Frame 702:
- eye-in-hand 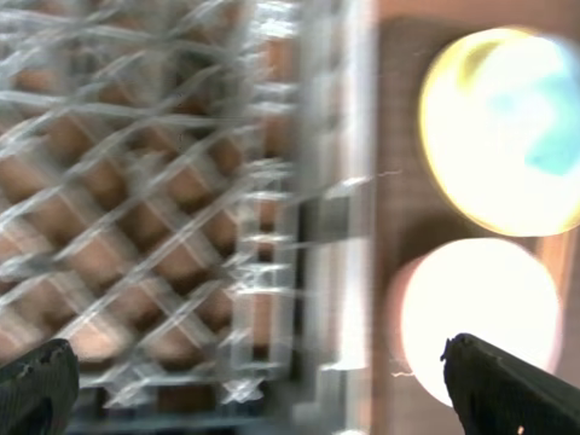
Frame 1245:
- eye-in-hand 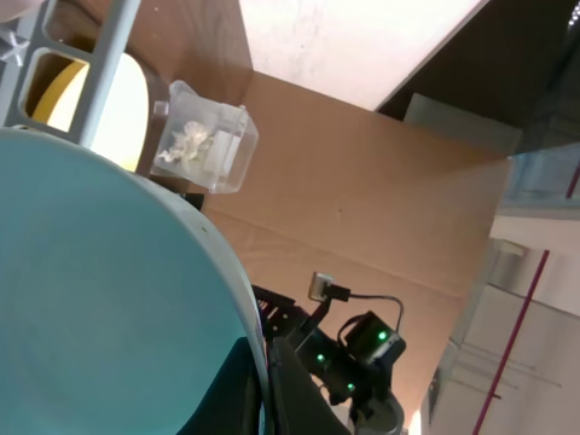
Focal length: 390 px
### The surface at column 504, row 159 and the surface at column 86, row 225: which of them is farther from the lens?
the surface at column 504, row 159

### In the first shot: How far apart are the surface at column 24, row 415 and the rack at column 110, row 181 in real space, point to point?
21.1 cm

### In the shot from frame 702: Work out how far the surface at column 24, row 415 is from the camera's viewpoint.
7.6 cm

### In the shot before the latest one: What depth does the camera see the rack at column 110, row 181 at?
26.3 cm

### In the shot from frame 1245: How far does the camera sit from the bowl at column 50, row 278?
12.4 cm

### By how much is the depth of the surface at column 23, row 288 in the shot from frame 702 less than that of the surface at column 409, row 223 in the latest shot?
87.3 cm

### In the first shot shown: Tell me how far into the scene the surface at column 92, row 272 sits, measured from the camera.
25.3 cm

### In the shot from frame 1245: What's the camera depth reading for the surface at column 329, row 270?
110.4 cm

